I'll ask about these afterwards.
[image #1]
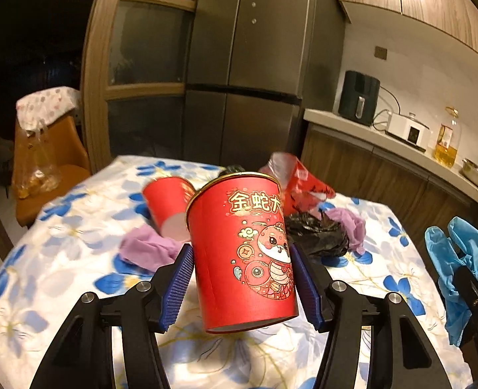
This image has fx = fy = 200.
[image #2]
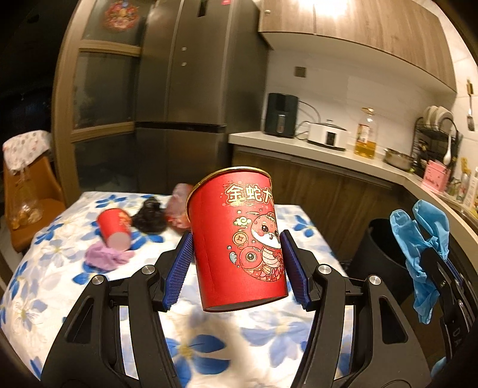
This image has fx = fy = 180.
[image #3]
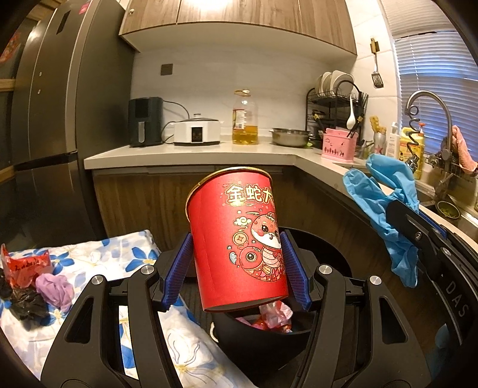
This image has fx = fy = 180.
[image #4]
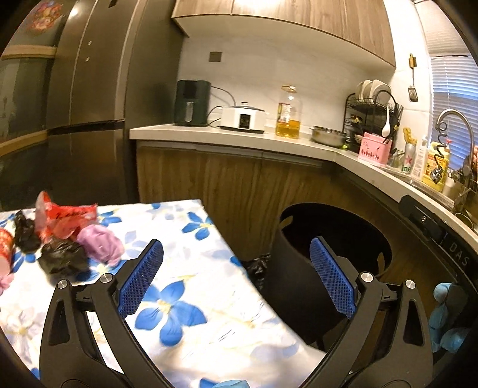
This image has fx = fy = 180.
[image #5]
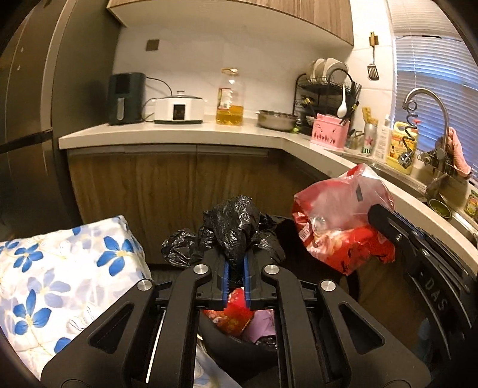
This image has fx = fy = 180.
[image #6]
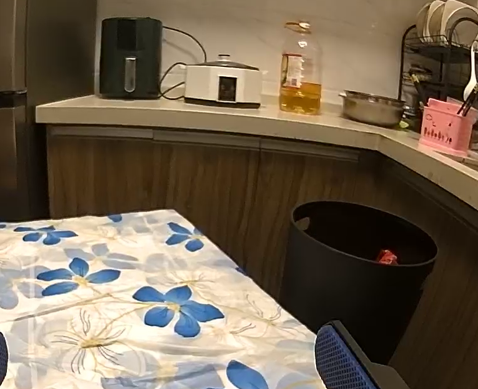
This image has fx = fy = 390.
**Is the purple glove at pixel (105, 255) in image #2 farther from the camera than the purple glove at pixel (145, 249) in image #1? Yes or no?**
Yes.

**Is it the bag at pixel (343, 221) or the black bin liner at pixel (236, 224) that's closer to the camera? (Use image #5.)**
black bin liner

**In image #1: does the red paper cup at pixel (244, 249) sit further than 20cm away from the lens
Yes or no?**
No.

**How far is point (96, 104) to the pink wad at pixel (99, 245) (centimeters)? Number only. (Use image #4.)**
73.7

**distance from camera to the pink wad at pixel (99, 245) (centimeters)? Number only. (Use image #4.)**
20.8

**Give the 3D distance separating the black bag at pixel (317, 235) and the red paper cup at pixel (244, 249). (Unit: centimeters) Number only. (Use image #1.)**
16.1

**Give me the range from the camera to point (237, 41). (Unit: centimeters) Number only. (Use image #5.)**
93.1

